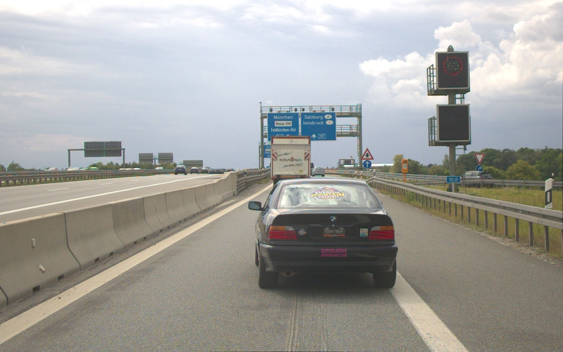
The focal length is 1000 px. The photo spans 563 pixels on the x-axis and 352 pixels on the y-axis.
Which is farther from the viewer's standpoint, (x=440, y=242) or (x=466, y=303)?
(x=440, y=242)

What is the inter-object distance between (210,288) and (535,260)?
6.59m

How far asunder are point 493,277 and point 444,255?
3390 mm

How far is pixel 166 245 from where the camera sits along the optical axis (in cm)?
1889

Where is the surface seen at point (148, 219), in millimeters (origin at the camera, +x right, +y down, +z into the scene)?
(-2674, 945, 20458)

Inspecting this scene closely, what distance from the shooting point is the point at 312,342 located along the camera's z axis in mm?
8601

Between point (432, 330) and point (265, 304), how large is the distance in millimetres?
2373

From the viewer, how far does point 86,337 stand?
883cm

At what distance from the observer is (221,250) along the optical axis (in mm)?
17696

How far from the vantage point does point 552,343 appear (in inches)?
344

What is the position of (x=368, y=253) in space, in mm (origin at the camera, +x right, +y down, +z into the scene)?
(955, 863, 10788)

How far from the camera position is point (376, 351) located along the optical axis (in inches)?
327

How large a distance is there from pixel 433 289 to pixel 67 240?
4.99 meters

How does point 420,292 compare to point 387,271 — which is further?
point 420,292

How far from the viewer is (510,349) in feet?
27.4

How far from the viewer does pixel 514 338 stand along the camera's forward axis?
8814mm

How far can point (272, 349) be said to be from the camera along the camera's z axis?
8.25 metres

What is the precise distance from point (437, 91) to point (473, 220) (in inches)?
682

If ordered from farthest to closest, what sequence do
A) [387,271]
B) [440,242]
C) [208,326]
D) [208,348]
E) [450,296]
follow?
1. [440,242]
2. [450,296]
3. [387,271]
4. [208,326]
5. [208,348]

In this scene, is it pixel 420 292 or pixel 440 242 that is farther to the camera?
pixel 440 242

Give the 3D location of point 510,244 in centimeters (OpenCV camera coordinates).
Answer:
(476, 146, 2065)

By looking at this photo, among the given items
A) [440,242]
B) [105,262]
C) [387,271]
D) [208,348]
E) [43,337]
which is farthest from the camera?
[440,242]

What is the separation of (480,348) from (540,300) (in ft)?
11.1
